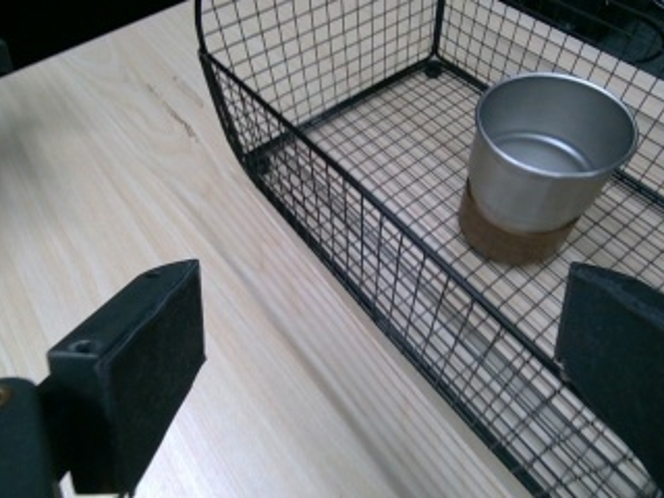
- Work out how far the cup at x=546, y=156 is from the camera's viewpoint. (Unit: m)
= 0.264
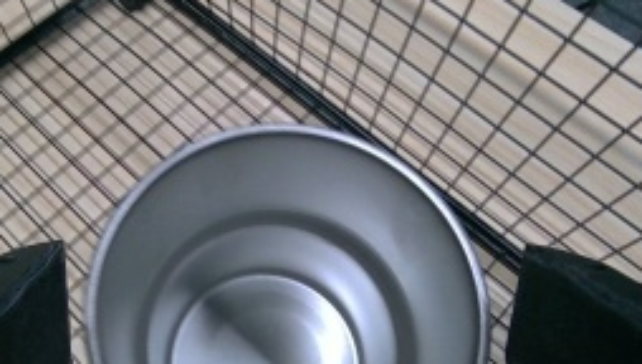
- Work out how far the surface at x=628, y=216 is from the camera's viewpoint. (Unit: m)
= 0.233
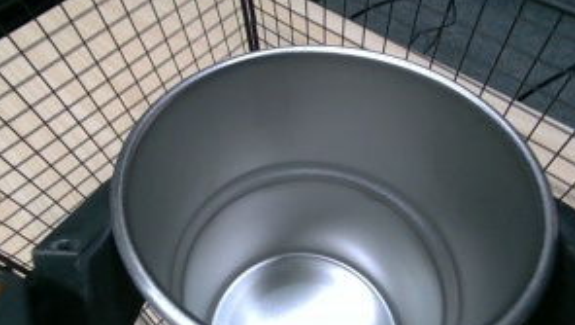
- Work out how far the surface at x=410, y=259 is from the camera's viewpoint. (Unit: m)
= 0.107
